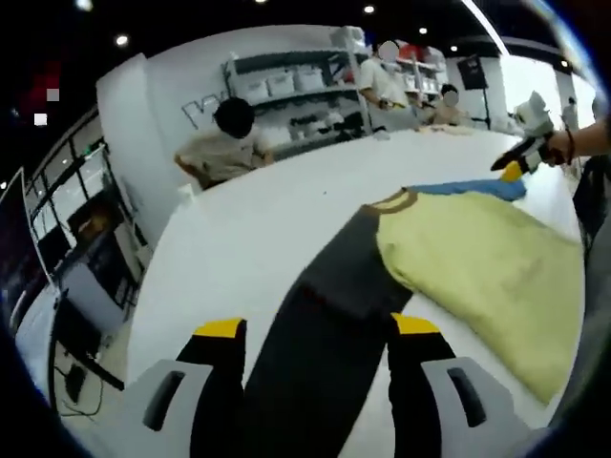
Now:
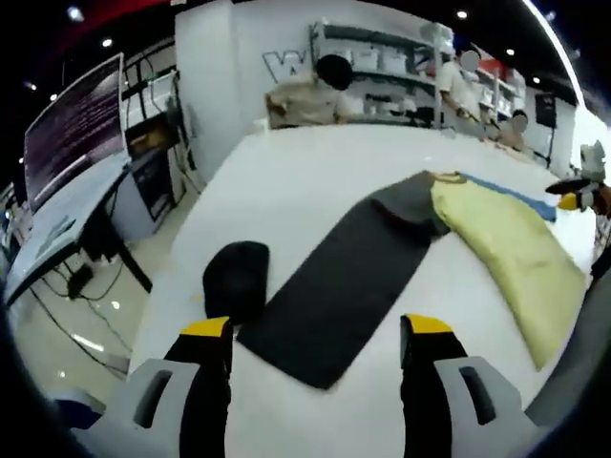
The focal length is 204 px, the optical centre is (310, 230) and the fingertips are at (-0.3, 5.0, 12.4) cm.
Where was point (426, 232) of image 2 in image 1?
[380, 315]
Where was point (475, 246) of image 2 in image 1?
[449, 304]
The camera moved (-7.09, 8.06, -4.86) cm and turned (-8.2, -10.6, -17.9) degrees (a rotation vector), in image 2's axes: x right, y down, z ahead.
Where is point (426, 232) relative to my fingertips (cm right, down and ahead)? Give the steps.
Match in image 1: (380, 315)
Lens distortion: too large to triangulate
Estimated depth ~ 23.3 cm
Right of the camera ~ 15.0 cm
Down from the camera ~ 0.2 cm
Offset = (right, down, depth) - fingertips = (15.0, 0.2, 23.3) - (-0.3, 5.0, 12.4) = (15.3, -4.8, 10.9) cm
Would the fingertips close on that exact spot? no
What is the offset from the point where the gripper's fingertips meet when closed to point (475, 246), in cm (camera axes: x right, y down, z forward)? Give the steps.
Match in image 1: (449, 304)
Lens distortion: too large to triangulate
Estimated depth ~ 20.4 cm
Right of the camera ~ 22.0 cm
Down from the camera ~ 2.1 cm
Offset = (right, down, depth) - fingertips = (22.0, 2.1, 20.4) - (-0.3, 5.0, 12.4) = (22.3, -2.9, 8.0) cm
Would the fingertips close on that exact spot? no
